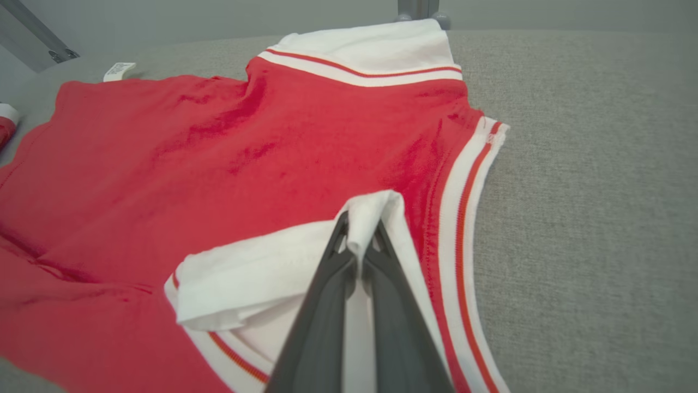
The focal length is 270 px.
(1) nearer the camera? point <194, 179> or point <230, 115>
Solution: point <194, 179>
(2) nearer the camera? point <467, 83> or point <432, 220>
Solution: point <432, 220>
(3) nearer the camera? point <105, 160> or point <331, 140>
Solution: point <331, 140>
